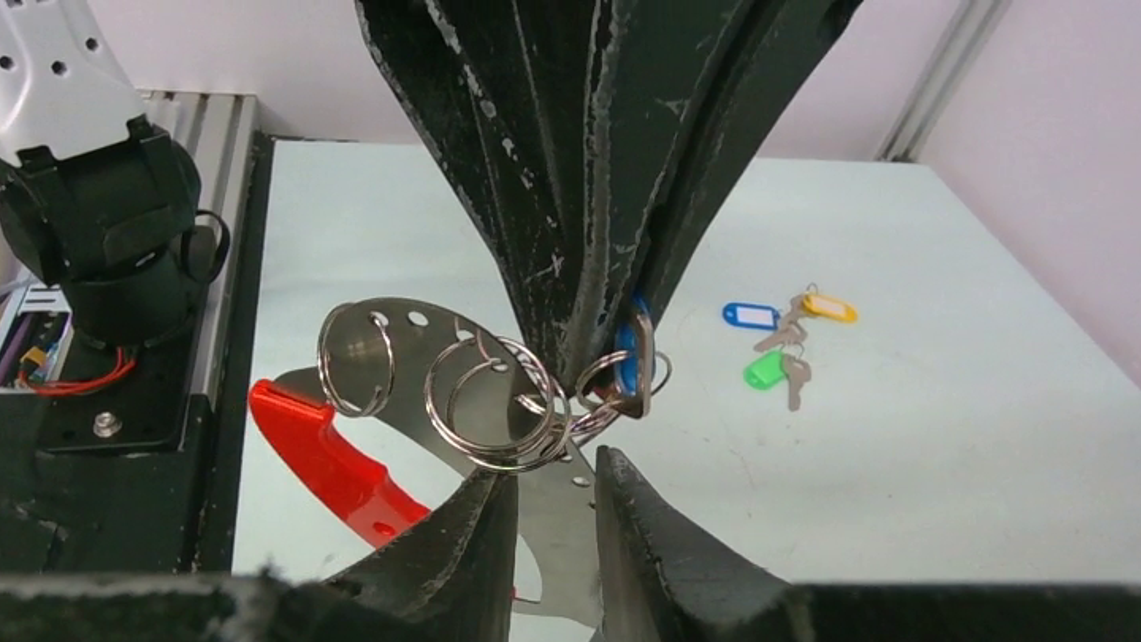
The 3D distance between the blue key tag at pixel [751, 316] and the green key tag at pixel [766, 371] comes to 6 cm.
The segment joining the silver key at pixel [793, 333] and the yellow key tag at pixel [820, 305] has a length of 5 cm.
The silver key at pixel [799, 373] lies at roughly 52 cm from the camera.
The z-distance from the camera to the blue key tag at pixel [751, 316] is 55 cm.
